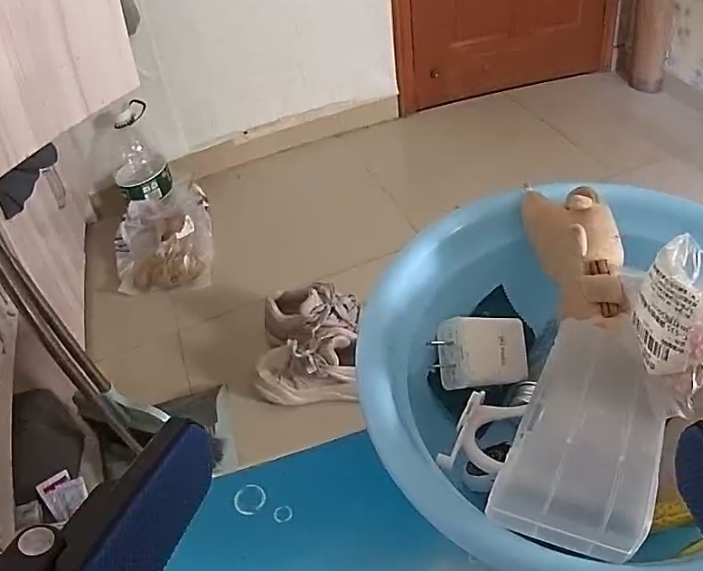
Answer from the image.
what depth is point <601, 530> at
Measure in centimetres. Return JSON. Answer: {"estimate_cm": 17}
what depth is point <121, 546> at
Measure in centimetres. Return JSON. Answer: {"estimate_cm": 8}
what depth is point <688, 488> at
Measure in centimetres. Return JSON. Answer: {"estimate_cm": 9}
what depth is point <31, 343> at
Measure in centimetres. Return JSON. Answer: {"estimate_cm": 85}
